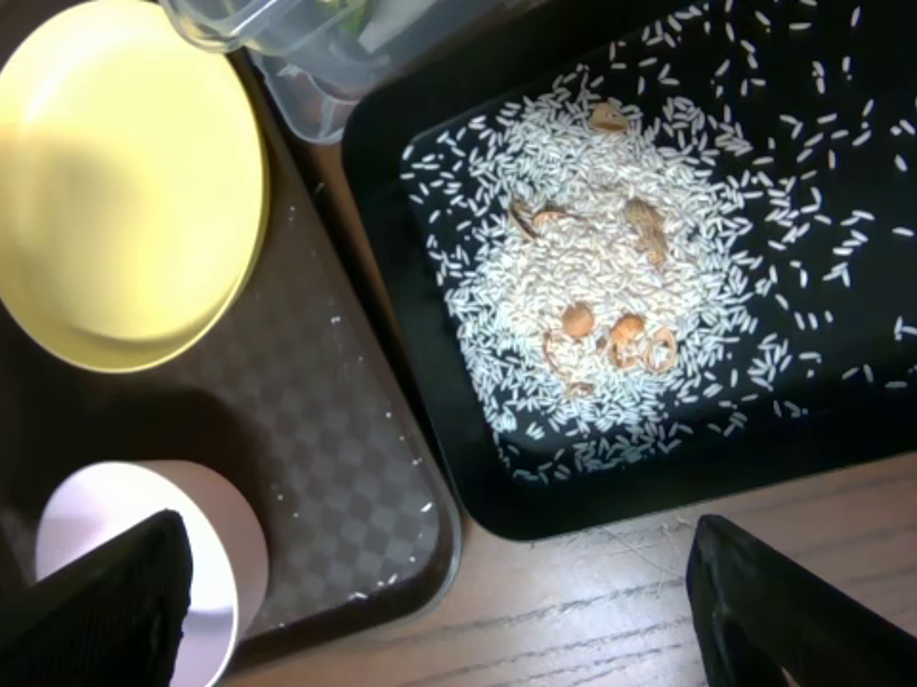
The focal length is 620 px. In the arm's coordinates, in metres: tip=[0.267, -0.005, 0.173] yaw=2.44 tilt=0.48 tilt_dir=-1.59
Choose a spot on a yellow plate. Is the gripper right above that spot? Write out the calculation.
Yellow plate: at (121, 180)
Going straight down, the gripper lands at: (564, 397)
Gap right in the picture ≈ -0.234 m
Gap up in the picture ≈ 0.103 m
Picture right, in the arm's axes = (cos(yaw), sin(yaw)) = (cos(2.44), sin(2.44)) = (-0.764, 0.645)
Picture up, in the arm's axes = (-sin(yaw), cos(yaw)) = (-0.645, -0.764)
Move = gap right · picture right + gap up · picture up = -0.234 · (-0.764, 0.645) + 0.103 · (-0.645, -0.764) = (0.112, -0.230) m
Goal = tip + move = (0.267, -0.005) + (0.112, -0.230) = (0.379, -0.235) m
Length of the move = √(0.112² + (-0.230)²) = 0.256 m
Lined up (within 0.02 m)? 0.256 ≥ 0.02, so no
